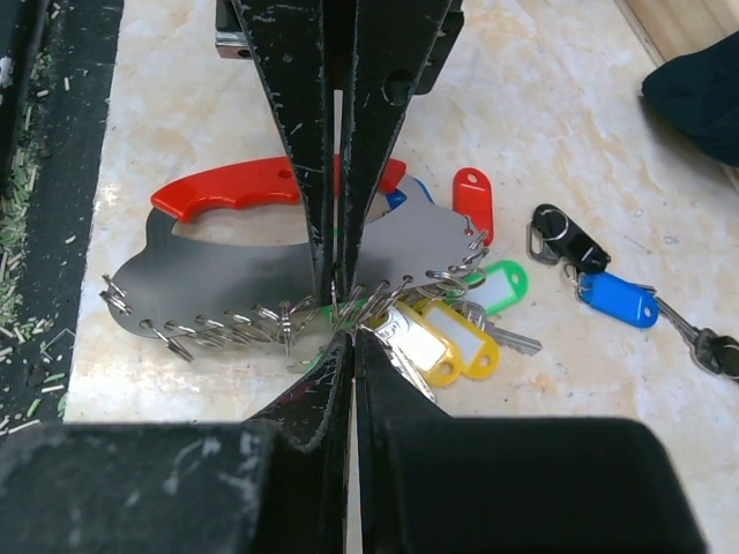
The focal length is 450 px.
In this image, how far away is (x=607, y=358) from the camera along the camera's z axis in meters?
0.235

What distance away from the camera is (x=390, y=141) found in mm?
124

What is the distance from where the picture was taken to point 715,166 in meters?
0.297

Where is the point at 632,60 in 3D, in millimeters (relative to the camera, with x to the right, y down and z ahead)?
(182, -152, 309)

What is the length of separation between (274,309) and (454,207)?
0.115m

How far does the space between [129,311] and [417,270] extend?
110 millimetres

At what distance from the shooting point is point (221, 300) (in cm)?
16.7

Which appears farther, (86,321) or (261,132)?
(261,132)

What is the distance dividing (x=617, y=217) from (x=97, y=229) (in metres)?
0.273

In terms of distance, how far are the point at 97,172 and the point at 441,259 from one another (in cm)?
16.8

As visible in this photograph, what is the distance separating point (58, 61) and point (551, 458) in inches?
11.28

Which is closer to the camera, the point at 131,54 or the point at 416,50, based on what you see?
the point at 416,50

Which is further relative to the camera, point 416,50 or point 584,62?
point 584,62

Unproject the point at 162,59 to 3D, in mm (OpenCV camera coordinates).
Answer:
(-103, -110, 223)

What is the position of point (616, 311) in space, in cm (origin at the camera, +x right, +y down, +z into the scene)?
(13.1, 1.6, 24.0)

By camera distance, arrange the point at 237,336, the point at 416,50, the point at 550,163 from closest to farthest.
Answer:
1. the point at 416,50
2. the point at 237,336
3. the point at 550,163

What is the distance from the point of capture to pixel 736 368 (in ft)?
0.798

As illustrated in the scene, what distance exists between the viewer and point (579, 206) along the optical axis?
0.853 feet

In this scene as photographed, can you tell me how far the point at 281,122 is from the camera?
0.118 m

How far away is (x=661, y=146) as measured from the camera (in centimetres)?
29.1

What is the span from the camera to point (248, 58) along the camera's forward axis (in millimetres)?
159

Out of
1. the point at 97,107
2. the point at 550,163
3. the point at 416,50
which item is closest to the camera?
the point at 416,50

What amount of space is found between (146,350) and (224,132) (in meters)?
0.109
